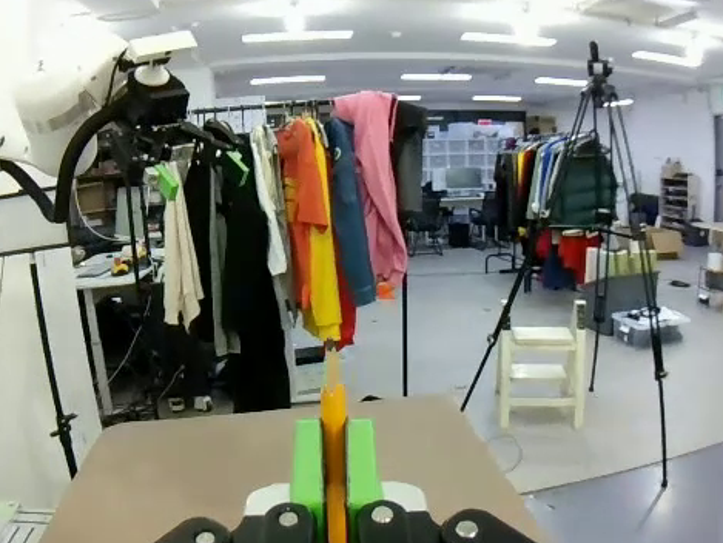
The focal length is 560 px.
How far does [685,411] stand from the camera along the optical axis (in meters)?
2.614

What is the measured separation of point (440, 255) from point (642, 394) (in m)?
3.568

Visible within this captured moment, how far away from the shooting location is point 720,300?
4402 mm

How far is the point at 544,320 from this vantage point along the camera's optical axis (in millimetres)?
4202

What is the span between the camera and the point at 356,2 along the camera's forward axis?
4224mm

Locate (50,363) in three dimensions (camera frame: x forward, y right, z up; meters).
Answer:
(1.048, -0.659, -0.190)

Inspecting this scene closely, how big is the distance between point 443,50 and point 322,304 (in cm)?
457.3

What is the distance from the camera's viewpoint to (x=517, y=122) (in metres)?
5.750

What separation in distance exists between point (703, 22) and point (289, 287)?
184.36 inches

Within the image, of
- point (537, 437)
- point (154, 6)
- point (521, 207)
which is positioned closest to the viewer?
point (537, 437)

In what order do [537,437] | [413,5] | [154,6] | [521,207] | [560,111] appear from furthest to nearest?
[560,111] > [521,207] > [413,5] > [154,6] > [537,437]

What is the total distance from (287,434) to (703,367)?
129.97 inches

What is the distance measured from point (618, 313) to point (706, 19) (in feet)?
9.389

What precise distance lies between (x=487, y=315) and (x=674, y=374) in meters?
1.662

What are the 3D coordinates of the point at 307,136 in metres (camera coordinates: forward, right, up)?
(1.837, -0.177, 0.454)

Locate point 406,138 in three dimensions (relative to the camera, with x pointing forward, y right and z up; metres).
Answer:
(2.000, 0.166, 0.486)

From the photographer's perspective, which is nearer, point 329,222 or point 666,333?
point 329,222

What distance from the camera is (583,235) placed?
14.108ft

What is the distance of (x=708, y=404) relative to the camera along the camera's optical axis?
2.644 metres

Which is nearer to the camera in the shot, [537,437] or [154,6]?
[537,437]

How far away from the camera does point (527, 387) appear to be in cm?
297.2

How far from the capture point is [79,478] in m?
0.691

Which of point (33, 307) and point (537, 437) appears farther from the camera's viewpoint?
point (537, 437)
